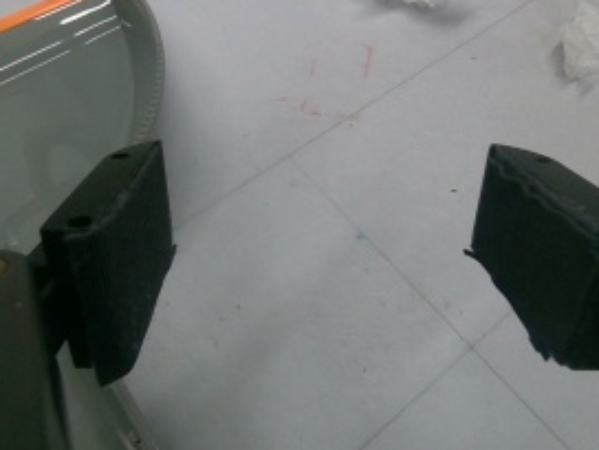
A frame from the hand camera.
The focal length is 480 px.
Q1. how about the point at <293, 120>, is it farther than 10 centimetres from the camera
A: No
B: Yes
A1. B

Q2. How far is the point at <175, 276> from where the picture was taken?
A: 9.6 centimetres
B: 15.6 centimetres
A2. B

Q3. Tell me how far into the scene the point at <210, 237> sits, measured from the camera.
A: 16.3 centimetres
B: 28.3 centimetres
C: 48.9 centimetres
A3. A

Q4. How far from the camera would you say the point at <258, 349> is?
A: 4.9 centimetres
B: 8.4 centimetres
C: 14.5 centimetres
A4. C

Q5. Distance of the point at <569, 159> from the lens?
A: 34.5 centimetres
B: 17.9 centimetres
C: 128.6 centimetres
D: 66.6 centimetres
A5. B

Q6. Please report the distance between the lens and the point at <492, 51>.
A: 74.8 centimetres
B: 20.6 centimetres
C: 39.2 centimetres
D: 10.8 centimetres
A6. B

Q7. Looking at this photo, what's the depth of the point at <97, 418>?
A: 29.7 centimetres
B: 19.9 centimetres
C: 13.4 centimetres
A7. C

